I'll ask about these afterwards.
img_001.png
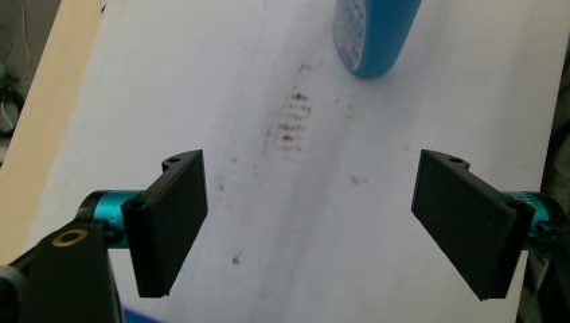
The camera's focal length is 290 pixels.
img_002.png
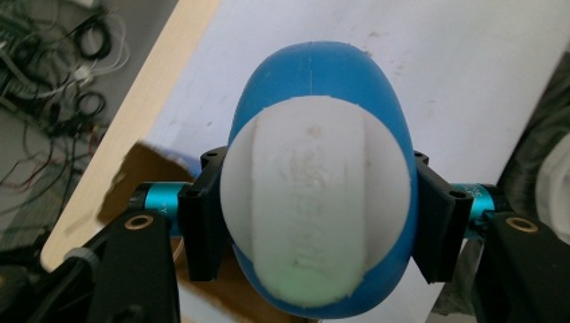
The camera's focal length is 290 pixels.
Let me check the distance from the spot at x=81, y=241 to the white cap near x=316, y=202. 556 mm.
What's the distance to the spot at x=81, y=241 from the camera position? 481 mm.
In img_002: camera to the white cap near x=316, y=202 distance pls 62 mm.
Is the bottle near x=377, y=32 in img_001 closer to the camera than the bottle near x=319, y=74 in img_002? No.
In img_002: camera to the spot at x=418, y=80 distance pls 425 mm.
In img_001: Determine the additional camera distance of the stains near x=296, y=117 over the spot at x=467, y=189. 222 mm.
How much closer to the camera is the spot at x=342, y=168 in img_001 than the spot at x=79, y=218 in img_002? 199 mm.
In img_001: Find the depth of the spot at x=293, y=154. 298 mm.
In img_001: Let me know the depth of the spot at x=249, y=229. 293 mm.
